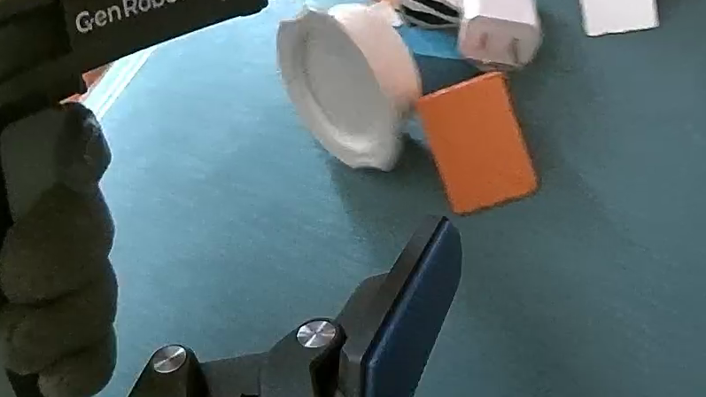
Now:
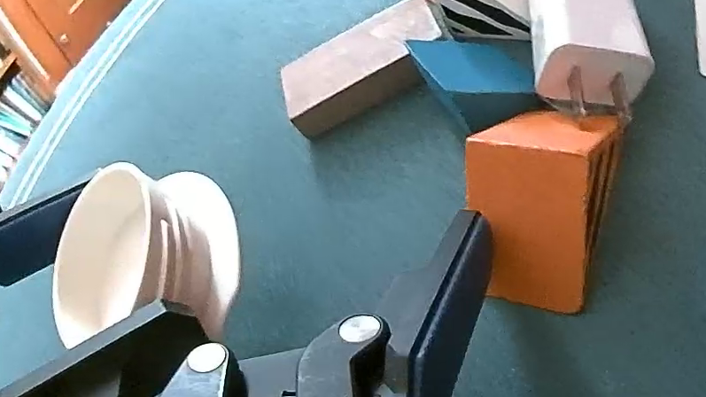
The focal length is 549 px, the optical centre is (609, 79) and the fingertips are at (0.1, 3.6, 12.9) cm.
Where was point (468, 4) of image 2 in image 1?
[420, 2]
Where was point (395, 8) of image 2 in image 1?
[366, 9]
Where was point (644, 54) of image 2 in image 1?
[534, 24]
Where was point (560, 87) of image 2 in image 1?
[476, 49]
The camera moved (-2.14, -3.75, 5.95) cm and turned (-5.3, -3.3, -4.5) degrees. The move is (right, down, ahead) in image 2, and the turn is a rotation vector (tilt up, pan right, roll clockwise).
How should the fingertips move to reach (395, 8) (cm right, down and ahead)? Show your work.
Same point in image 1: (366, 9)
Lens distortion: noticeable, but triangulation still works here
Corrected for the turn = (366, 9) rotated by (5.3, 3.3, 4.5) degrees = (407, -59)
Disparity in y = -59 - 8 = -67 px
Pixels from centre = -59 - 79 = -138 px
Depth = (focal length · move down - pixels from centre · move ahead) / disparity = (549 · (-3.75) - (-138) · 5.95) / (-67) = (-2058.75 - (-821.1)) / (-67) = -1237.65 / (-67) = 18.5 cm
Right of the camera ≈ -7.7 cm
Down from the camera ≈ -2.5 cm
Offset = (right, down, depth) - fingertips = (-7.7, -2.5, 18.5) - (0.1, 3.6, 12.9) = (-7.8, -6.1, 5.6) cm
Is that point where the fingertips would close? no
